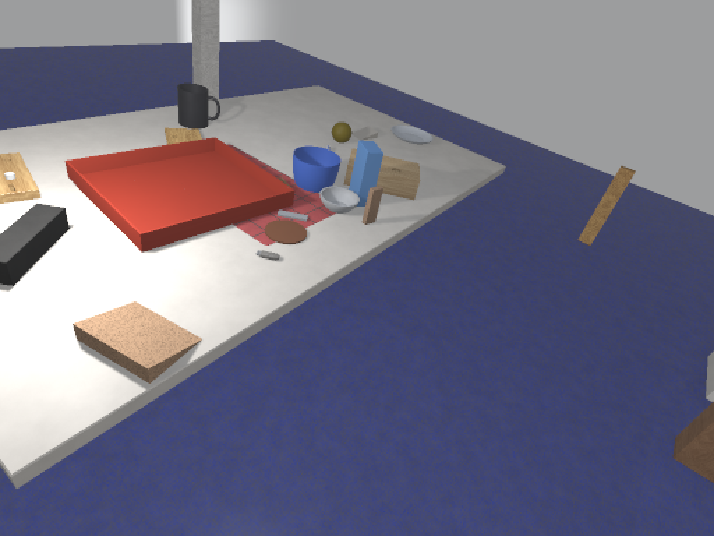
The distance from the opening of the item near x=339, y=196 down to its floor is 3.0 centimeters.
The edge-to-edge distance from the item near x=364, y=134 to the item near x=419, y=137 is 6.4 centimeters.
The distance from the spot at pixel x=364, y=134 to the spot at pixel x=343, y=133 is 14.8 centimeters.
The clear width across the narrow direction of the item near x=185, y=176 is 32.3 centimeters.
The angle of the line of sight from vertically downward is 54°.
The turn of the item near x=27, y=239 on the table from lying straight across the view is 90°.
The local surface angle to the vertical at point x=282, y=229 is 90°.
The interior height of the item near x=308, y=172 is 7.6 centimeters.
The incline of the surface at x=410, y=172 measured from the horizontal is 2°.
